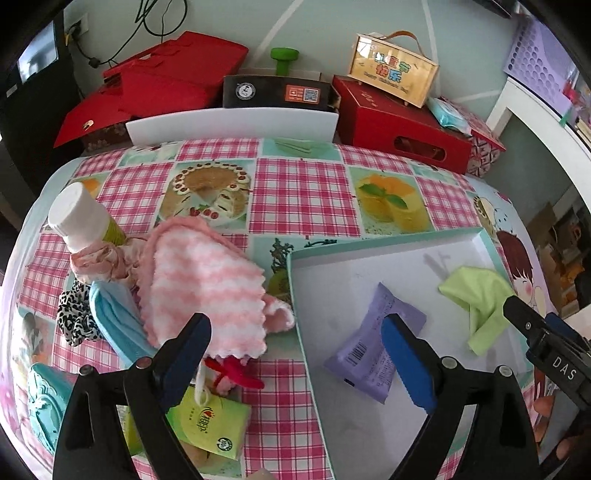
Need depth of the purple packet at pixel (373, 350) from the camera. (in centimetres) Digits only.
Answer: 16.8
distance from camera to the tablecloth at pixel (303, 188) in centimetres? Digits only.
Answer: 27.6
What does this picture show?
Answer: Black gripper jaws reach over a table with a pink checked cloth, holding a pile of fabric items, a bottle and packets beside a shallow white box with a purple packet and a green cloth in it.
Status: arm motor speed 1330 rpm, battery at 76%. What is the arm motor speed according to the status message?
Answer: The arm motor speed is 1330 rpm.
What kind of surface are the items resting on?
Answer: They are on a table covered with a pink and white checked cloth that has pictures of food on it.
